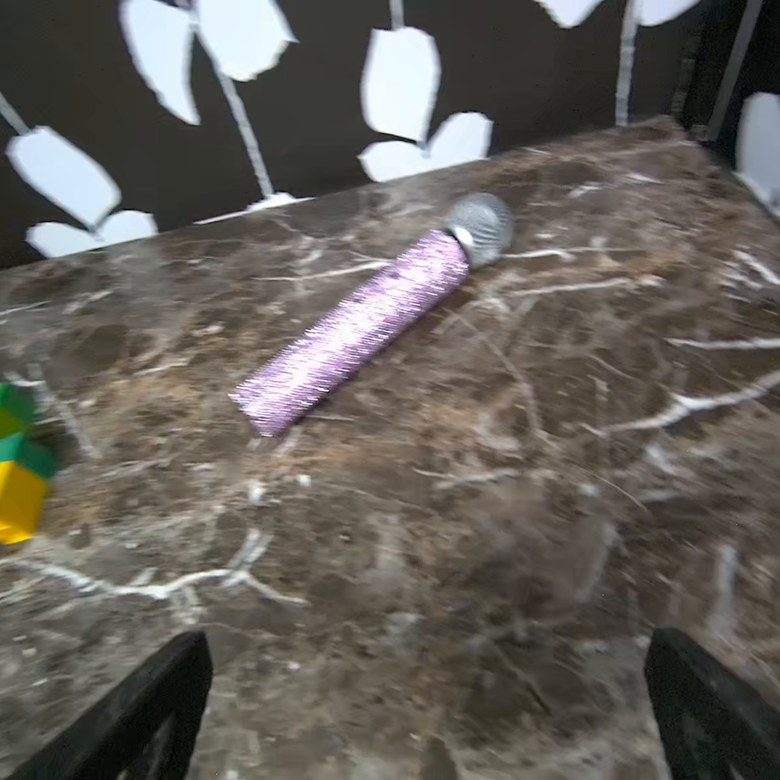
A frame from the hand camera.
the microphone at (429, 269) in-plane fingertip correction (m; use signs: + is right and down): (0.004, -0.026)
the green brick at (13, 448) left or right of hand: left
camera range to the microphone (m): 0.312
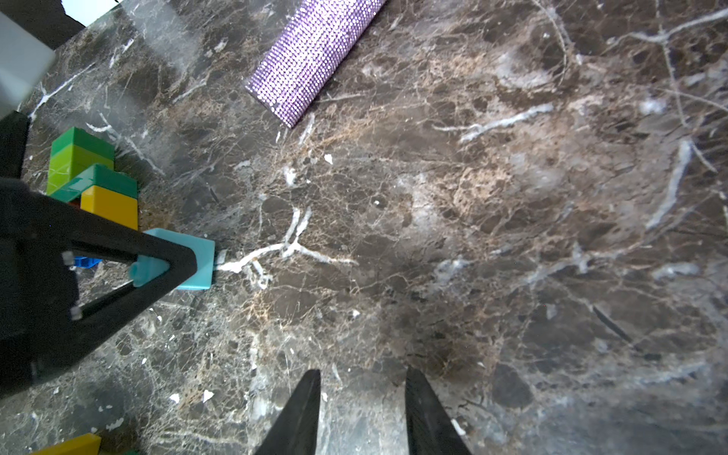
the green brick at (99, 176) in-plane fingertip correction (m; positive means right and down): (-0.216, -0.034)
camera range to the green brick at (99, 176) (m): 0.210
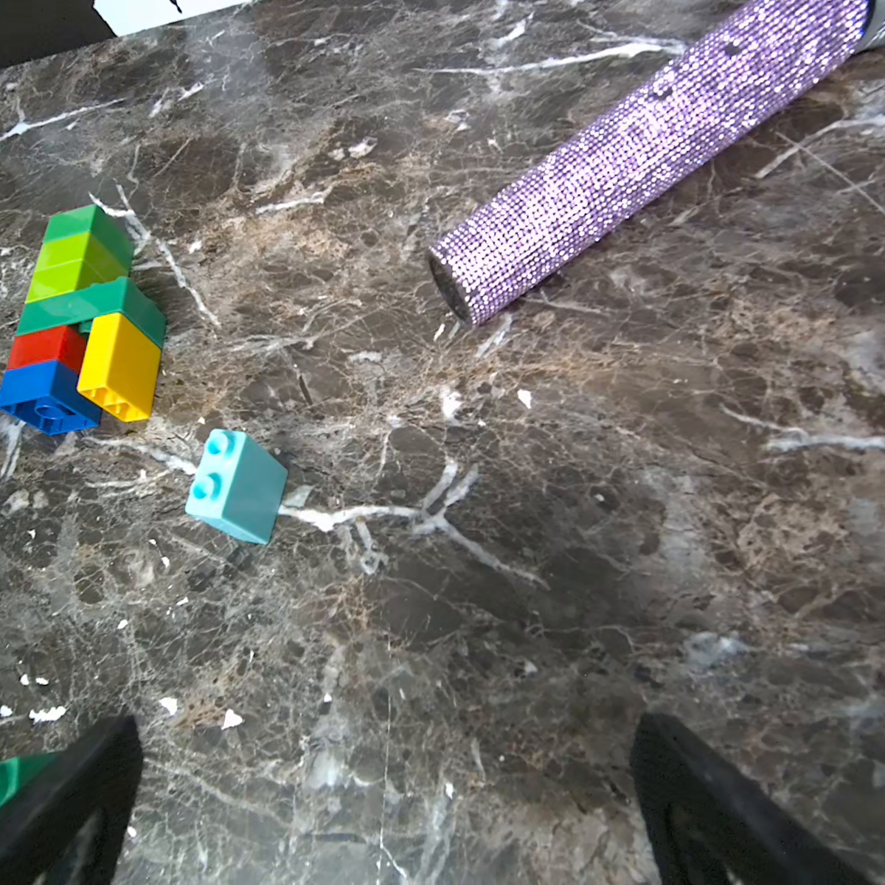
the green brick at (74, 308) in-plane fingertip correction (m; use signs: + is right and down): (-0.156, -0.037)
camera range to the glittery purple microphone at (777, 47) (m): 0.187
